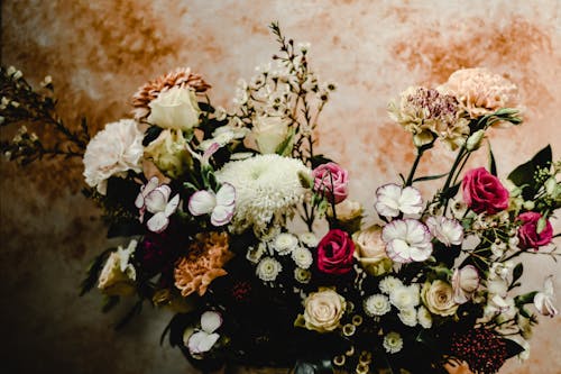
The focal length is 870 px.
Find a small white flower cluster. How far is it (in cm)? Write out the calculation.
Position in the image: (282, 254)
Edge pixels: (249, 261), (315, 244)
Size in the image = √((315 − 249)² + (261 − 244)²) = 68 px
Actual size ≈ 6.7 cm
Distance from the camera = focal length × actual size ÷ size in the image = 870 × 6.7 ÷ 68 = 85.7 cm
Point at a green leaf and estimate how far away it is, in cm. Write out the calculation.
Position in the image: (530, 172)
Edge pixels: (522, 195), (549, 145)
Size in the image = √((549 − 522)² + (195 − 145)²) = 57 px
Actual size ≈ 5.7 cm
Distance from the camera = focal length × actual size ÷ size in the image = 870 × 5.7 ÷ 57 = 87.0 cm
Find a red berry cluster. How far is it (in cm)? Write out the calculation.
Position in the image: (480, 350)
Edge pixels: (452, 339), (505, 359)
Size in the image = √((505 − 452)² + (359 − 339)²) = 57 px
Actual size ≈ 5.3 cm
Distance from the camera = focal length × actual size ÷ size in the image = 870 × 5.3 ÷ 57 = 80.9 cm
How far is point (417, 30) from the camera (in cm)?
118.1
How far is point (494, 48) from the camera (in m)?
1.15
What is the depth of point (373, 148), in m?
1.19
